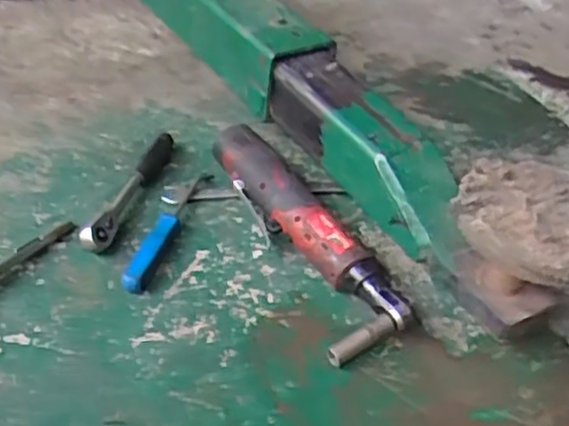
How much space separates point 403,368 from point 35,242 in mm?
365

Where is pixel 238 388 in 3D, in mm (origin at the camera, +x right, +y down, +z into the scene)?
(-38, 144, 557)

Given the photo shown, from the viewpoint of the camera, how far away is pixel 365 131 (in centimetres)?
65.4

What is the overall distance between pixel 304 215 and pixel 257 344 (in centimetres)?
13.5

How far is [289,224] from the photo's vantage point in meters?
0.664

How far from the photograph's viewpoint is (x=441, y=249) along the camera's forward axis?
614 millimetres

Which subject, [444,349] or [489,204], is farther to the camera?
[444,349]

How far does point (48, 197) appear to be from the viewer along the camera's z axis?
71.7cm

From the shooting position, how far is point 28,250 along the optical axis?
2.110ft

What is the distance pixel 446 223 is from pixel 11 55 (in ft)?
2.133

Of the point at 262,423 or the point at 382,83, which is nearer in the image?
the point at 262,423

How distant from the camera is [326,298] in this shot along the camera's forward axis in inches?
25.46

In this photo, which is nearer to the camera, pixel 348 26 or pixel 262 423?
pixel 262 423

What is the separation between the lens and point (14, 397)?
1.742ft

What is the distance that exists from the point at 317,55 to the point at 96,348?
395 mm

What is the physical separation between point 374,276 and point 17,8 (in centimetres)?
72.0

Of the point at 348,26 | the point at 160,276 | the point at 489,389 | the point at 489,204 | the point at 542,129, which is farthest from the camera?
the point at 348,26

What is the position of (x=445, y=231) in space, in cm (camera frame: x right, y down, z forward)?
(14.3, 1.6, 61.4)

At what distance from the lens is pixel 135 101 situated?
2.844 ft

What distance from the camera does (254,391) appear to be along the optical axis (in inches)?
21.85

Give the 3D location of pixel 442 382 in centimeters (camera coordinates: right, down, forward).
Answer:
(13.4, 14.4, 58.4)

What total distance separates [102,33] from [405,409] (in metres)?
0.700

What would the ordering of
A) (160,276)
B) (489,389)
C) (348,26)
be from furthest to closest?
(348,26) > (160,276) > (489,389)
